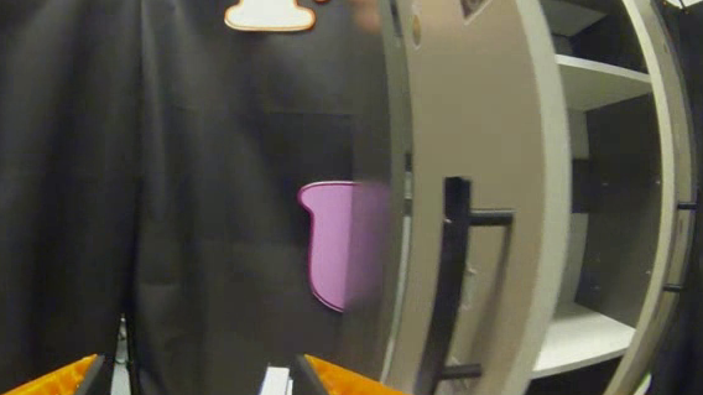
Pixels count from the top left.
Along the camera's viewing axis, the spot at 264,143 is 28.6 in out.
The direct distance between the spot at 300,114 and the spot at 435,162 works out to 18.0 in.
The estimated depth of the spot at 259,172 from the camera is 28.7 in.
